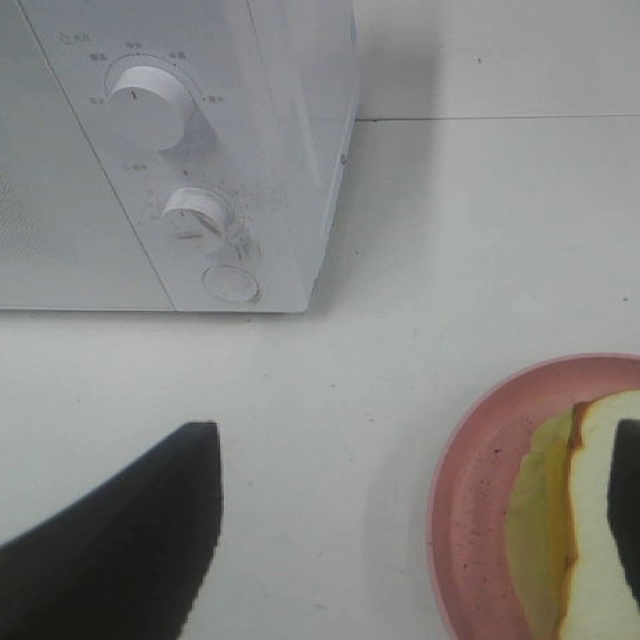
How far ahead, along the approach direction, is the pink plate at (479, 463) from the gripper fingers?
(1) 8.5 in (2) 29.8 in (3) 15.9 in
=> 1
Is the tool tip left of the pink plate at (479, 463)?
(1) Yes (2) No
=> 1
